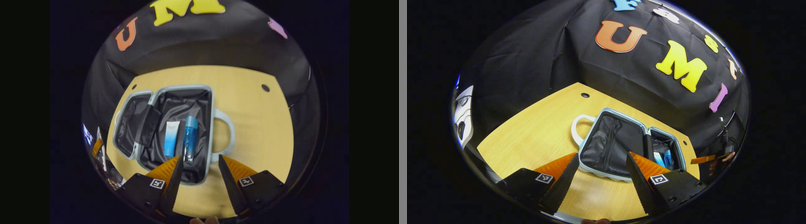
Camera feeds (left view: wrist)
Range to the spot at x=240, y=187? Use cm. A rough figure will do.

7 cm

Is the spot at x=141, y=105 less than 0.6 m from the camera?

Yes

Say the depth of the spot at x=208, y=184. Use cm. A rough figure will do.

25 cm

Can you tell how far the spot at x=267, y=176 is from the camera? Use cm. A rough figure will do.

7 cm

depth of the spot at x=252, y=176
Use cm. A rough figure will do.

7 cm

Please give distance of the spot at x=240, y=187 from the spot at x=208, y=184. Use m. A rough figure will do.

0.23 m

